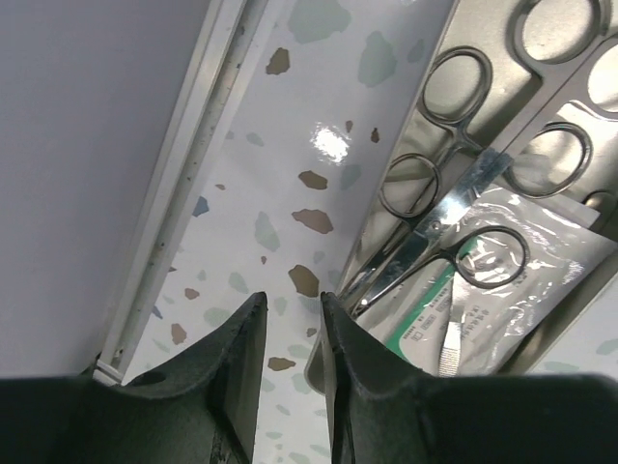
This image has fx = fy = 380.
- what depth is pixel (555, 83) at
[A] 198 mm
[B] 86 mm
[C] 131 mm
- C
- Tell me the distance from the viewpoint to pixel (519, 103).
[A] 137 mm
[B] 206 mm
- A
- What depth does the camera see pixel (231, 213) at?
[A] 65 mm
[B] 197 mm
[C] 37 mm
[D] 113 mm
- B
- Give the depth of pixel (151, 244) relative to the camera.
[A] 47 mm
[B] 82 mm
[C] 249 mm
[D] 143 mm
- C
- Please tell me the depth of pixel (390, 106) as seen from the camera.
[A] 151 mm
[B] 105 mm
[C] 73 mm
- A
